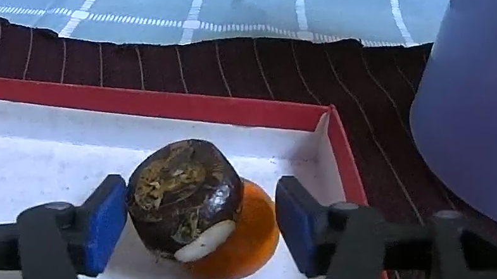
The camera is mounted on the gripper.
the dark brown round fruit located at [183, 200] width (millimeters): 33
closest to lens, the red-rimmed white tray located at [18, 143] or the dark brown round fruit located at [183, 200]: dark brown round fruit
